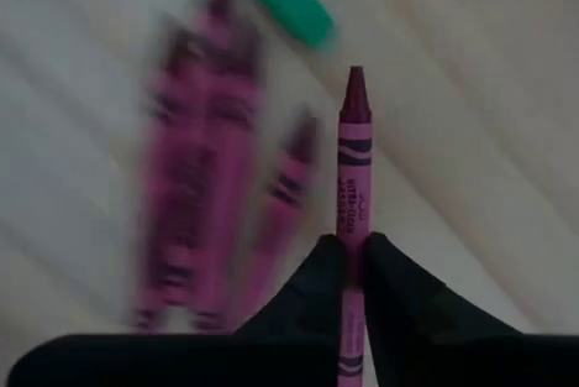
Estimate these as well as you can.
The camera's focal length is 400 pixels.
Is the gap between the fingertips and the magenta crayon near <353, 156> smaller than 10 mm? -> nope
